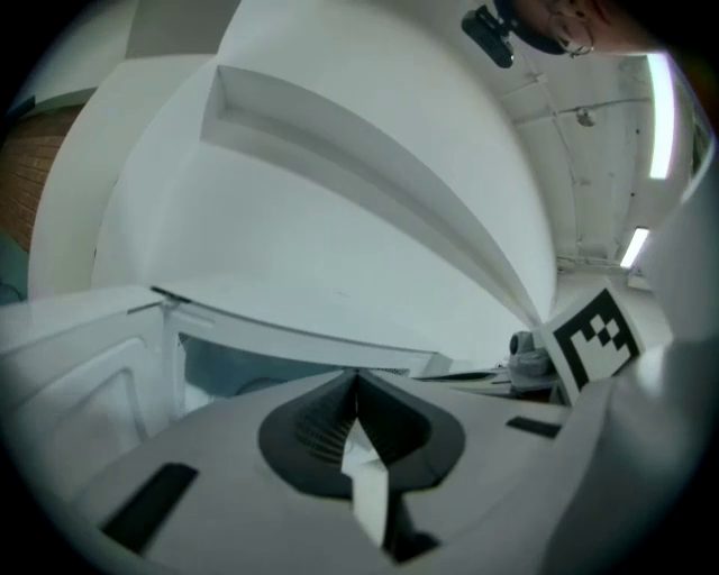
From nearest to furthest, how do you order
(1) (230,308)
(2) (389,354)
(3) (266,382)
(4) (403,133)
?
1. (1) (230,308)
2. (2) (389,354)
3. (3) (266,382)
4. (4) (403,133)

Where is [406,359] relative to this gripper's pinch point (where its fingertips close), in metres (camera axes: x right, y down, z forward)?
(0.056, 0.048, 0.112)

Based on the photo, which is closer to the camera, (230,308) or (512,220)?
(230,308)

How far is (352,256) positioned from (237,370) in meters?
0.434

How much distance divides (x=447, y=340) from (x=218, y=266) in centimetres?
98.9

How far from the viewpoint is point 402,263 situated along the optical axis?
0.614 m

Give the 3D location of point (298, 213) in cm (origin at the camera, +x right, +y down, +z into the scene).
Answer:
(-17.2, -20.7, 43.7)

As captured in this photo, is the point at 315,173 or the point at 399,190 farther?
the point at 399,190

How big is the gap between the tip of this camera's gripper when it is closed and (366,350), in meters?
0.082

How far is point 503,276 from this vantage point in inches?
39.66

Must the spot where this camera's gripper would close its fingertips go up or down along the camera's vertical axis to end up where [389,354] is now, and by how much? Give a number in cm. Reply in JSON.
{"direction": "down", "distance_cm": 3.2}

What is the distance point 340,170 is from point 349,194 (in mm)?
86

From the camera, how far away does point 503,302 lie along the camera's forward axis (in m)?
1.135

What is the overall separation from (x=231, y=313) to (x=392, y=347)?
18.0cm

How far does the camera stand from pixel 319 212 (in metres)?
0.462

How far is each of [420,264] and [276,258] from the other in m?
0.521

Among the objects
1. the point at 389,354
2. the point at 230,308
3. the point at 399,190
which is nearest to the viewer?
the point at 230,308

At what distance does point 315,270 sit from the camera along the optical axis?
47.7 centimetres

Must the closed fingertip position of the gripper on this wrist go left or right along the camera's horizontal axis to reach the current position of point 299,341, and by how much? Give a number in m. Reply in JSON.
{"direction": "left", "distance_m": 0.066}

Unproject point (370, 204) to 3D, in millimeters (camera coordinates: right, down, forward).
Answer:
(34, -277, 530)

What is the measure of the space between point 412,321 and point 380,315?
17.0 centimetres

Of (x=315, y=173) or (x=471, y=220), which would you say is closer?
(x=315, y=173)

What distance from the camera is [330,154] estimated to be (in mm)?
448

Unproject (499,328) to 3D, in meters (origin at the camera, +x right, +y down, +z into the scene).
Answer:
(1.162, 0.340, 1.161)

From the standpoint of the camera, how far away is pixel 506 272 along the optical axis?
91.7 centimetres

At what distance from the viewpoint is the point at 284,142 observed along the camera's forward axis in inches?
15.07

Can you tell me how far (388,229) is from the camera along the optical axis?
0.571m
